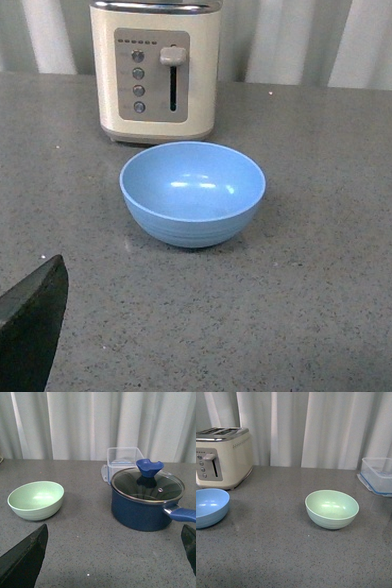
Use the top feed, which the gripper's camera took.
**Estimate the left/right move needed to align the gripper with the blue bowl seen at <191, 192>.**
Left 17mm.

**Looking down the gripper's axis, how far ahead of the tips is the blue bowl seen at <191, 192>?**
308mm.

